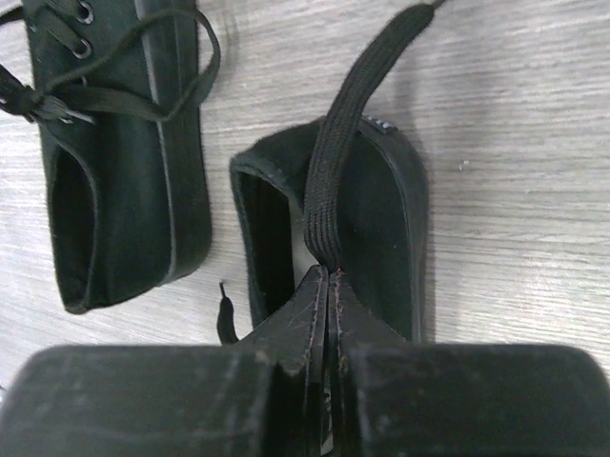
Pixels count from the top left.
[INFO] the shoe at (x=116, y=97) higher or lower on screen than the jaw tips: higher
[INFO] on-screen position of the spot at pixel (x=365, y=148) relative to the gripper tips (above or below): above
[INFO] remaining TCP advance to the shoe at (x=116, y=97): 85 millimeters
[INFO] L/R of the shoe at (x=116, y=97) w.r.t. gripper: left
